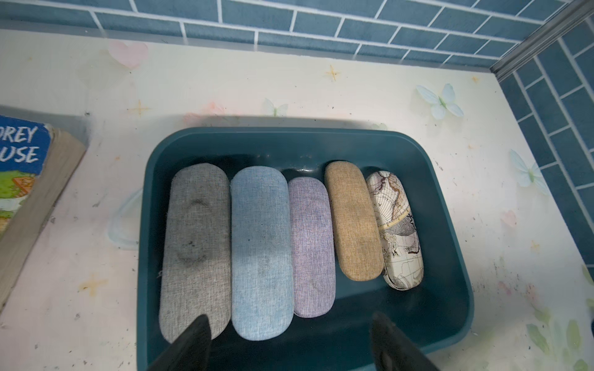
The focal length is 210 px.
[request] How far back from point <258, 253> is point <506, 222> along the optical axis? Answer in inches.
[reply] around 7.5 inches
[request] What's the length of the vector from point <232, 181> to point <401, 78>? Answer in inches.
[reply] around 16.3 inches
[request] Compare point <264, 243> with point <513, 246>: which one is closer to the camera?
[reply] point <264, 243>
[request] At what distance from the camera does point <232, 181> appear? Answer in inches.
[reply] around 8.7 inches
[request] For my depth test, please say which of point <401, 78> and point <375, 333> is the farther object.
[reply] point <401, 78>
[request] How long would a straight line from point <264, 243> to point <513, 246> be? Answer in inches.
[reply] around 18.4 inches
